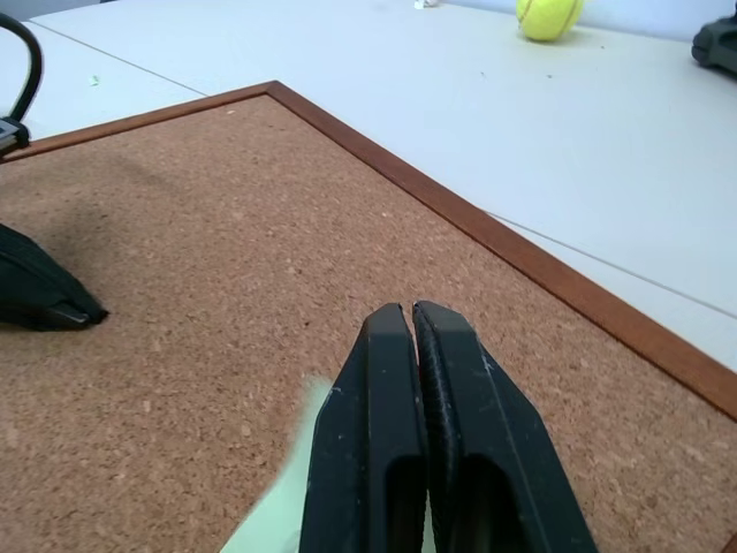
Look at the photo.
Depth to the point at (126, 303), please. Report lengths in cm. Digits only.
18.2

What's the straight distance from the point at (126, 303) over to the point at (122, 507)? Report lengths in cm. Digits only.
8.4

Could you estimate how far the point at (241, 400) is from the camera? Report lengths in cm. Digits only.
14.9

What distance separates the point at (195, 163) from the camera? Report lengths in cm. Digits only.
26.8

